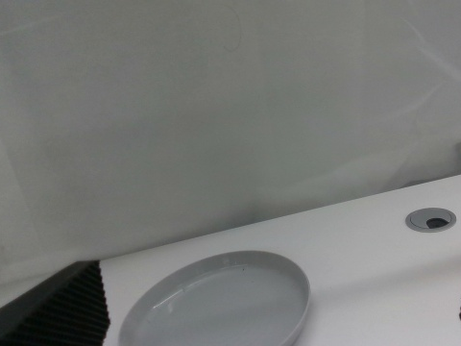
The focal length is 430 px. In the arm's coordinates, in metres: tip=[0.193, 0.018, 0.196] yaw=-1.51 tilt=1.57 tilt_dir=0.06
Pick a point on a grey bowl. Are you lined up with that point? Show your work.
Grey bowl: pixel (218, 298)
Going straight down, the gripper lands: below the image
Gap right in the image ≈ -0.095 m
Gap up in the image ≈ 0.285 m
Image right, in the arm's axes = (cos(yaw), sin(yaw)) = (cos(-1.51), sin(-1.51)) = (0.061, -0.998)
Image up, in the arm's axes = (-sin(yaw), cos(yaw)) = (0.998, 0.061)
Move = gap right * image right + gap up * image up = -0.095 * (0.061, -0.998) + 0.285 * (0.998, 0.061) = (0.279, 0.112) m
Goal = tip + move = (0.193, 0.018) + (0.279, 0.112) = (0.472, 0.130) m
Length of the move = sqrt(0.279^2 + 0.112^2) = 0.301 m
Lined up (within 0.02 m)? 0.301 >= 0.02, so no
